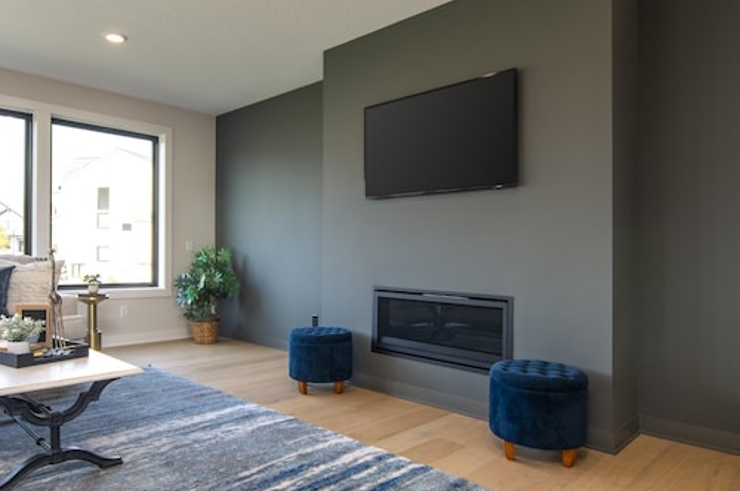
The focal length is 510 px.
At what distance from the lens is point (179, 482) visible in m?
2.11

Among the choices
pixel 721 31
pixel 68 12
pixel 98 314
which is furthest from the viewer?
pixel 98 314

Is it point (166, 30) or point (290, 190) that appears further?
point (290, 190)

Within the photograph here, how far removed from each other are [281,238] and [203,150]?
1.71m

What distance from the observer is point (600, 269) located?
2706 mm

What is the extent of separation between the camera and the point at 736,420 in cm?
268

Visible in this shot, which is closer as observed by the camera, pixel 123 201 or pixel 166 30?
pixel 166 30

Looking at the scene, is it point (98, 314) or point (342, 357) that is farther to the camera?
point (98, 314)

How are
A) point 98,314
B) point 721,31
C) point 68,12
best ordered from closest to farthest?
point 721,31 < point 68,12 < point 98,314

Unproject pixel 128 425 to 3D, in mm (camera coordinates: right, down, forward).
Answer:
(-1382, 1027, 2797)

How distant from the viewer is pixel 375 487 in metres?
2.12

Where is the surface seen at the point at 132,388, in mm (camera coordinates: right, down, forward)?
(-1713, 1029, 3539)

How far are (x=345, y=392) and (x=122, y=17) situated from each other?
10.2 feet

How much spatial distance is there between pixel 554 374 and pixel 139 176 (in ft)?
16.2

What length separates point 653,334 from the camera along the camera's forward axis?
2951 mm

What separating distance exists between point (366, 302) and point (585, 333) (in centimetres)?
157

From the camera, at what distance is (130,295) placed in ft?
17.5

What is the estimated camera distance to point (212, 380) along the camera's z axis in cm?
385

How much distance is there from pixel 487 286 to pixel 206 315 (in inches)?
138

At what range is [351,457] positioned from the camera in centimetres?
241

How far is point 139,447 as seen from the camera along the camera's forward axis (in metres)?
2.49

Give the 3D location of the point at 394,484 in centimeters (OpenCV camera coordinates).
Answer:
(10, 102, 215)

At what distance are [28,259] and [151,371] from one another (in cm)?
141
